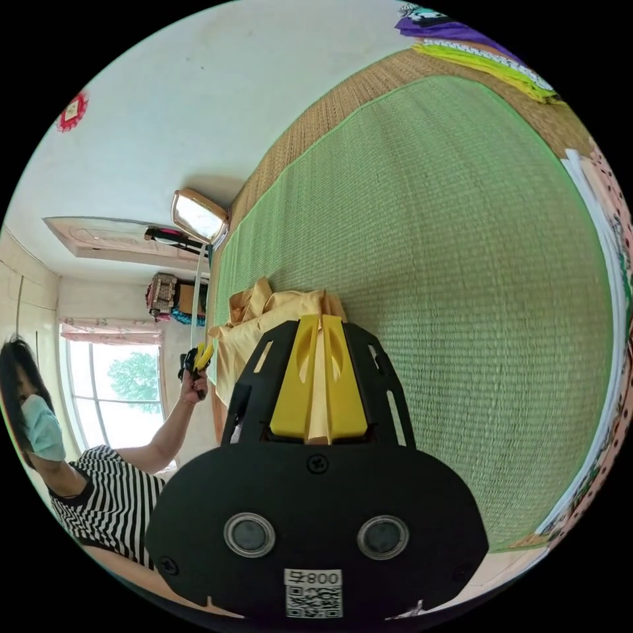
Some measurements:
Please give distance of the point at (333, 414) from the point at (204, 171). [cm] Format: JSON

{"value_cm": 100}

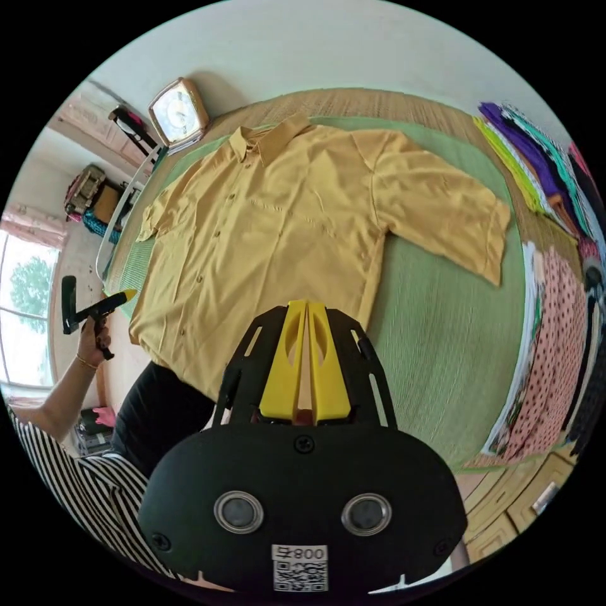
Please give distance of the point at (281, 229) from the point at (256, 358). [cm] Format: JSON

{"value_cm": 25}

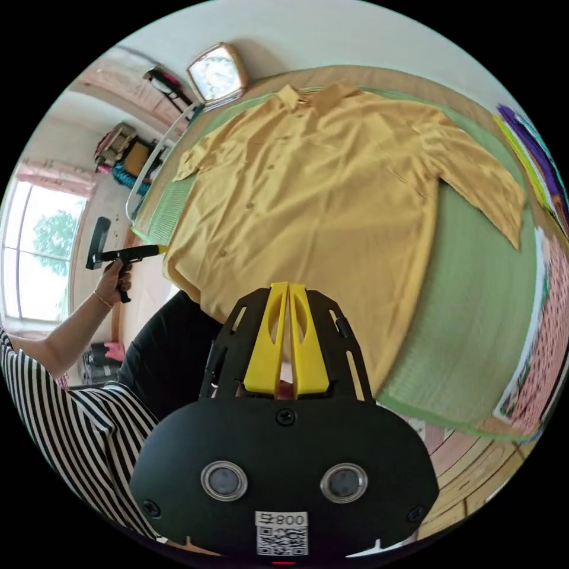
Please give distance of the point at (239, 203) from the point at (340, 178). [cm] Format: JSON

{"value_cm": 20}

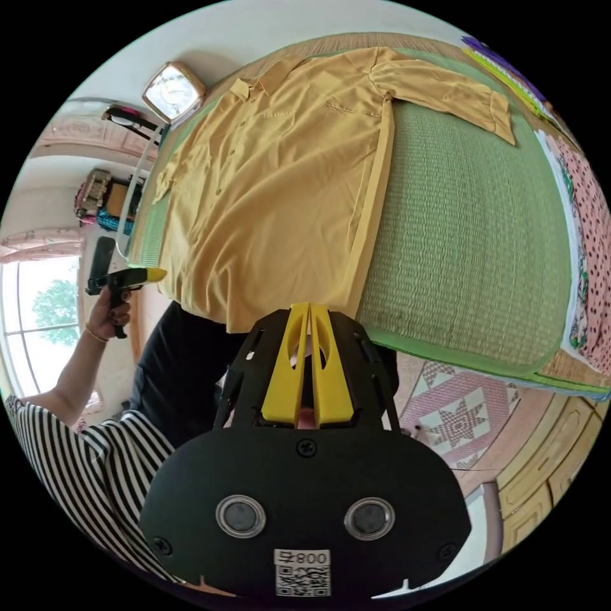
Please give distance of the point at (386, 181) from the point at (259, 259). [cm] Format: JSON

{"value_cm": 18}

